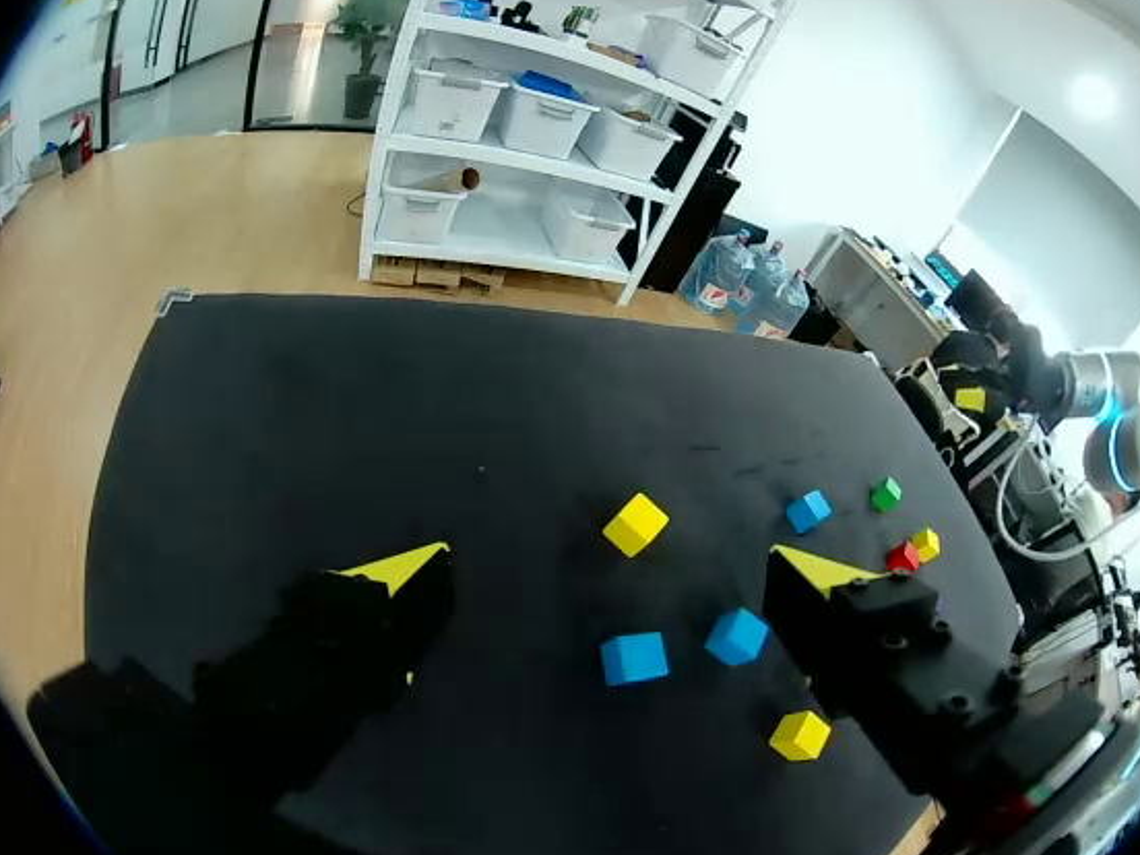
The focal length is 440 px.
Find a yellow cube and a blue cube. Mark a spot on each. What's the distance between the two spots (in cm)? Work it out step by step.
Yellow cube: at (641, 519), depth ~ 29.5 cm
Blue cube: at (738, 637), depth ~ 25.8 cm
Offset in the image plane ~ 10.5 cm
Depth offset = 29.5 - 25.8 = 3.7 cm
Distance = sqrt(offset in the image plane**2 + depth offset**2) = sqrt(10.5**2 + 3.7**2) = 11.1 cm
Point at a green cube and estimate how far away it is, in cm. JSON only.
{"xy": [884, 496], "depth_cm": 46.7}
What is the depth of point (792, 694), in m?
0.266
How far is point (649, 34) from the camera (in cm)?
116.4
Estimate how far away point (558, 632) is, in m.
0.247
